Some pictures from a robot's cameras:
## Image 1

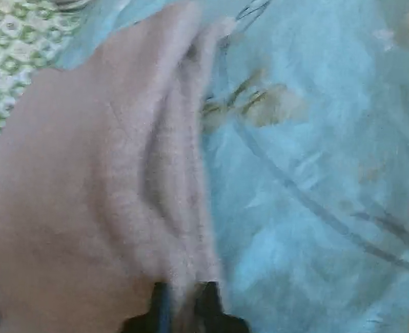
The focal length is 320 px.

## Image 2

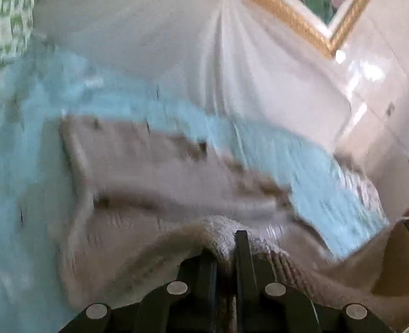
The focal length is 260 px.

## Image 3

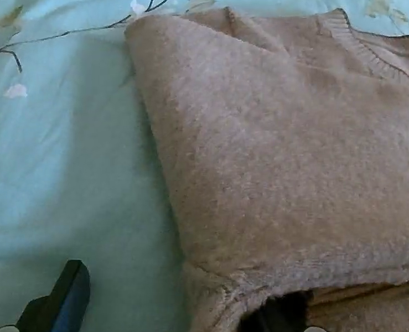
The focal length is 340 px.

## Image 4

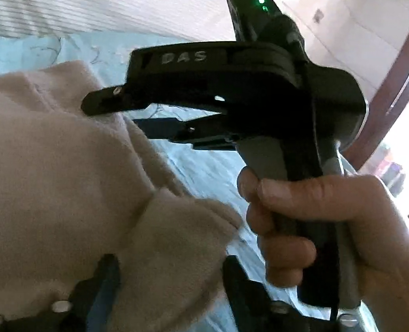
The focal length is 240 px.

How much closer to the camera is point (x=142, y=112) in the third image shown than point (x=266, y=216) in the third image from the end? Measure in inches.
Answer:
12.0 in
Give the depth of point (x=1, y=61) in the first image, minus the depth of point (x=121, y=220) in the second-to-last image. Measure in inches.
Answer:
14.9 in
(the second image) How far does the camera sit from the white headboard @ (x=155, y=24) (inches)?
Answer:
Approx. 23.7 in
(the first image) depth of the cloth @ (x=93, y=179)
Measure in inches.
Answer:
Approx. 5.9 in
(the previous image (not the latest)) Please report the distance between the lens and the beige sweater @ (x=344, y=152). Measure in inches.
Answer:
Approx. 5.3 in
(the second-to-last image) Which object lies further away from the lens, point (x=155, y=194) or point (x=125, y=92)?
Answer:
Point (x=125, y=92)
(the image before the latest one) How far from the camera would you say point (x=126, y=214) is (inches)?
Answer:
Approx. 5.0 in
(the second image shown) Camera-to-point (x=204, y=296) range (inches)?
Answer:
Approx. 3.0 in
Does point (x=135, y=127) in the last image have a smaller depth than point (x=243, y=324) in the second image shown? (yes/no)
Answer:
No
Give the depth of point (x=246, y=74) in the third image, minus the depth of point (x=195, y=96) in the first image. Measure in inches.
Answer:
-1.1 in
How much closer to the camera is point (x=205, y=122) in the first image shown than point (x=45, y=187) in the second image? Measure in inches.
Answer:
2.6 in
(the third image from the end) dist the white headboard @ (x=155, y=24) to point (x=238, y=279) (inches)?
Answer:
Approx. 26.4 in
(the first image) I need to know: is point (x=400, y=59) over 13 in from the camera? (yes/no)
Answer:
No
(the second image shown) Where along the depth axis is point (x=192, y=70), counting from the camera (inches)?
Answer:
Approx. 28.3 in
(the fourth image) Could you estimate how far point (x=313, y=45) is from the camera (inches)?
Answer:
Approx. 50.8 in
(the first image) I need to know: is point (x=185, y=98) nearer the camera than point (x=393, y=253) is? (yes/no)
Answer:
No
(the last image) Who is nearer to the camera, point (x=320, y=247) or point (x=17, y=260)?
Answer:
Point (x=17, y=260)
